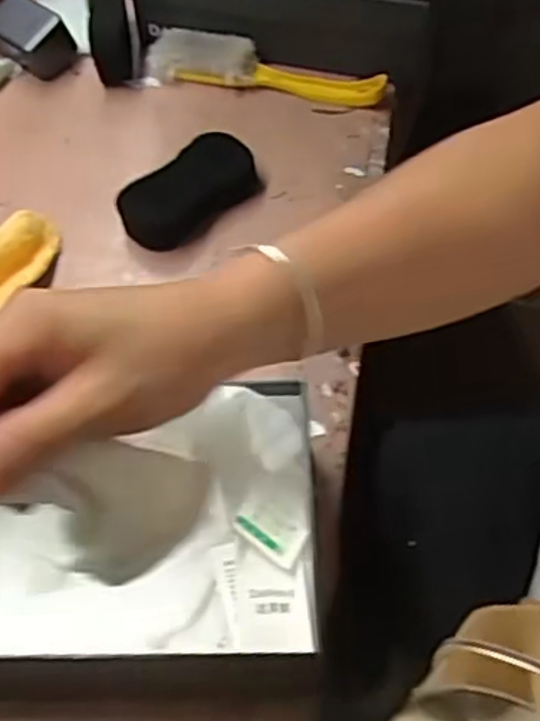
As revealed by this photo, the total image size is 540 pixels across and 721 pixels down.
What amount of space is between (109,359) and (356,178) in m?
0.467

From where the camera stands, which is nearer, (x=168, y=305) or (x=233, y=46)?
(x=168, y=305)

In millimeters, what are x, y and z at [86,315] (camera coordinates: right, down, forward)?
(-67, -17, 299)

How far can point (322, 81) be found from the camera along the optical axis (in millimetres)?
775

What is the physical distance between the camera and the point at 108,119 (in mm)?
772

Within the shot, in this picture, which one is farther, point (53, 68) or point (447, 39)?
point (447, 39)

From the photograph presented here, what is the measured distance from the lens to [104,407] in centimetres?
29.5

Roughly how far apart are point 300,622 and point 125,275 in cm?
30.6

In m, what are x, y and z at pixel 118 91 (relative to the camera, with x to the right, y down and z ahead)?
(-0.149, -0.265, 0.782)

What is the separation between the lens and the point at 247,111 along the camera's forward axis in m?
0.756

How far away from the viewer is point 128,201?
0.666 metres

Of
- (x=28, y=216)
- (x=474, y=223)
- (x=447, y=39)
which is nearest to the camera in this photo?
(x=474, y=223)

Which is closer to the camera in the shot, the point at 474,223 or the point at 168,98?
the point at 474,223

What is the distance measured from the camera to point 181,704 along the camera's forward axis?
0.508 m

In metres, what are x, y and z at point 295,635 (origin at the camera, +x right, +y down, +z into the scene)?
(0.014, 0.157, 0.501)

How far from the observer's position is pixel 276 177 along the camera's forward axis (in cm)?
70.6

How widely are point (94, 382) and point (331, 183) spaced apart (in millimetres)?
463

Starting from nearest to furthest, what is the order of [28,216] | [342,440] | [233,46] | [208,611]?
[208,611]
[342,440]
[28,216]
[233,46]

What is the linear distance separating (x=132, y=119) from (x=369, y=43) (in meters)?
0.236

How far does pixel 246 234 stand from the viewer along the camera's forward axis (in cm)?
68.2

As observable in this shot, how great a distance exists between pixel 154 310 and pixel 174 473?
7.9 cm

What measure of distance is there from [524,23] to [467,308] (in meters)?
0.822

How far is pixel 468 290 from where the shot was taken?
394mm
